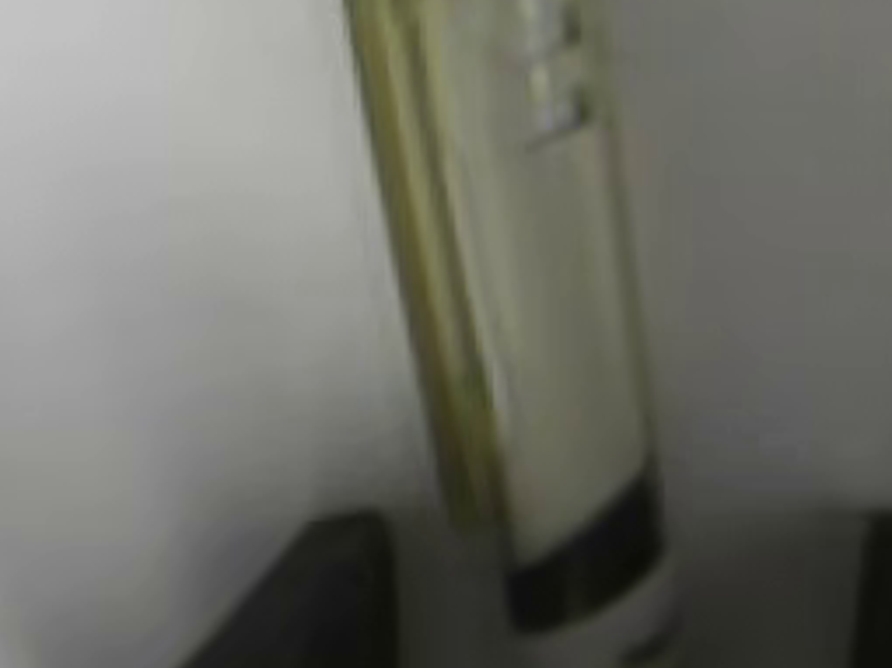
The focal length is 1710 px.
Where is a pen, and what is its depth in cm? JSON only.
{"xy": [529, 452], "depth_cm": 11.2}
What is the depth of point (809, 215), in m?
0.11
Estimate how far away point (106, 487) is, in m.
0.12
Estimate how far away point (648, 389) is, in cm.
11.7
